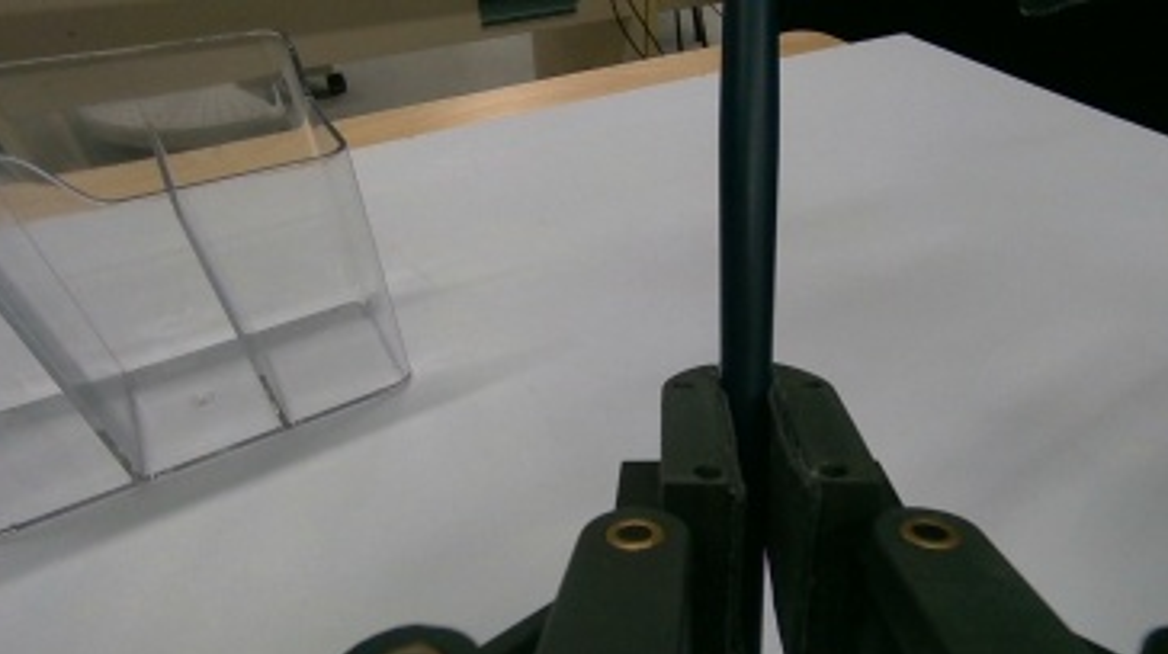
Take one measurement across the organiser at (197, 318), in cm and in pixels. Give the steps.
Real size ~ 12.0 cm
Edges: (147, 46), (201, 459)
Apparent size = sqrt((201 - 147)**2 + (459 - 46)**2) = 417 px
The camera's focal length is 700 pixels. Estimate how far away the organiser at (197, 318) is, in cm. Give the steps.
Depth = focal length * real size / apparent size = 700 * 12.0 / 417 = 20.1 cm
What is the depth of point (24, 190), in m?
0.151
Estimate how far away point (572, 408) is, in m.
0.237
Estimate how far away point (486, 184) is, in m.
0.348
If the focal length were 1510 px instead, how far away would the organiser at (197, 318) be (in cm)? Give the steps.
Depth = focal length * real size / apparent size = 1510 * 12.0 / 417 = 43.5 cm
